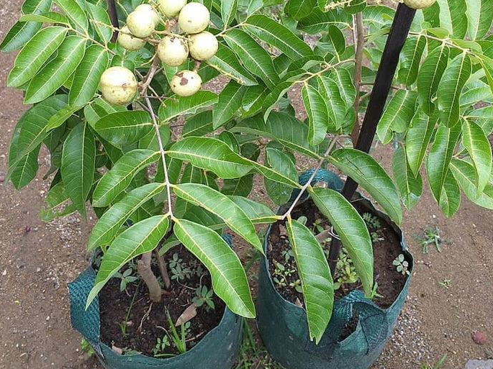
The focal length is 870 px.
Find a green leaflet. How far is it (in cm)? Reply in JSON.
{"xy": [311, 277], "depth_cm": 80.9}
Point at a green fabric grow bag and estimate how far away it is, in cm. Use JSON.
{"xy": [329, 348], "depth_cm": 108.9}
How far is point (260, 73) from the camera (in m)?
0.86
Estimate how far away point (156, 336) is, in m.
1.16
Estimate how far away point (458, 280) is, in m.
1.41
